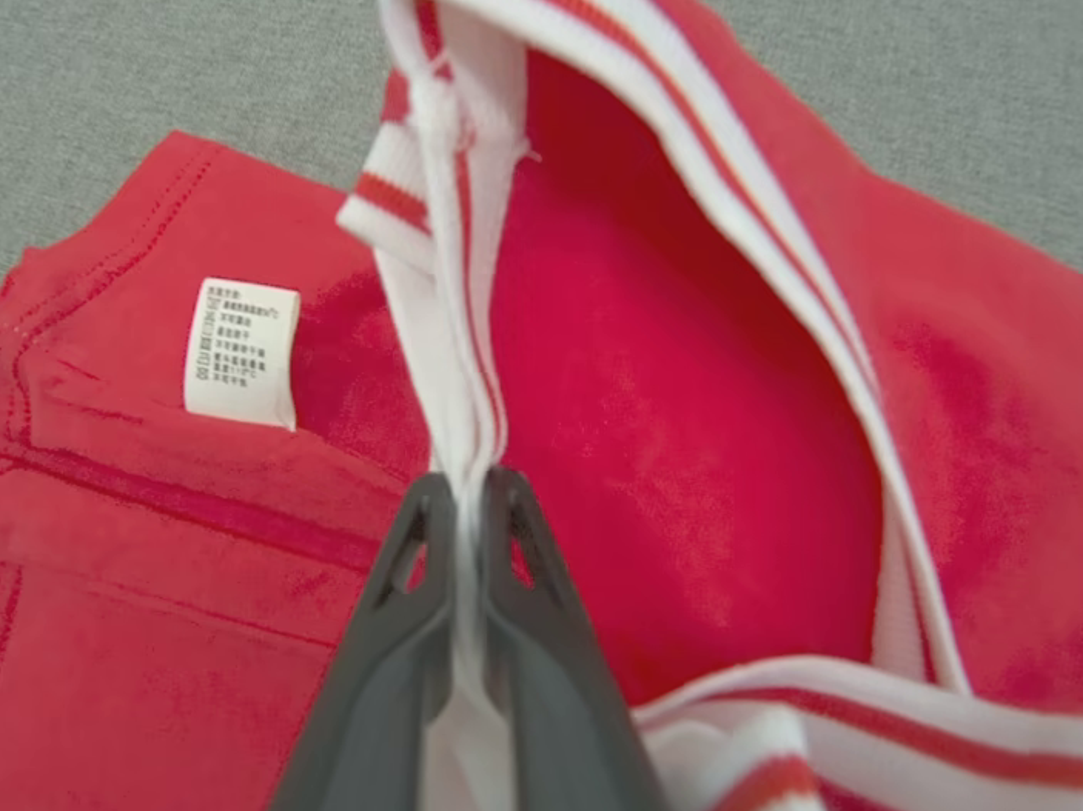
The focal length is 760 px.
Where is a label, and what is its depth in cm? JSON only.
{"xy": [248, 313], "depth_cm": 16.5}
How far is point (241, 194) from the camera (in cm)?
19.2
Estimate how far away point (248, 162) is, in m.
0.196
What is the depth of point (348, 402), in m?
0.176
